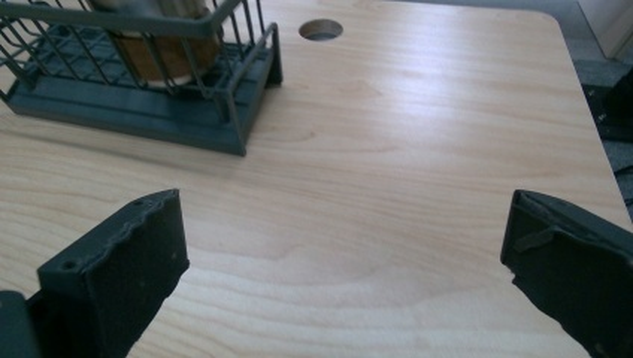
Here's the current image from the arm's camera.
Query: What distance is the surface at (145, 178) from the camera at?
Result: Approx. 24.1 cm.
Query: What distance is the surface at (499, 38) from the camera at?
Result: Approx. 33.6 cm.
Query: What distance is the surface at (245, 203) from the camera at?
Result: Approx. 22.4 cm.
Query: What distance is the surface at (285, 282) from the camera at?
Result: Approx. 18.9 cm.
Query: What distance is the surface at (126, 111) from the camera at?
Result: Approx. 26.4 cm.
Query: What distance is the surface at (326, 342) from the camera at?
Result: Approx. 16.8 cm.
